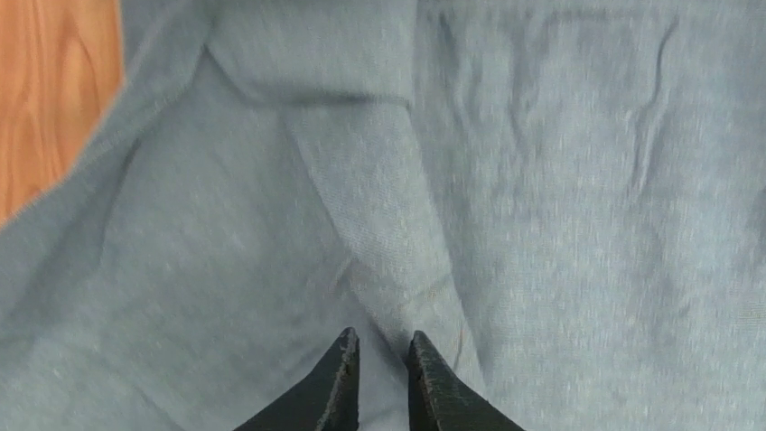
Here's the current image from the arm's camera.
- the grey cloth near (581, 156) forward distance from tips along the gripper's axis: 6.5cm
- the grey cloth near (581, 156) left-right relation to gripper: right
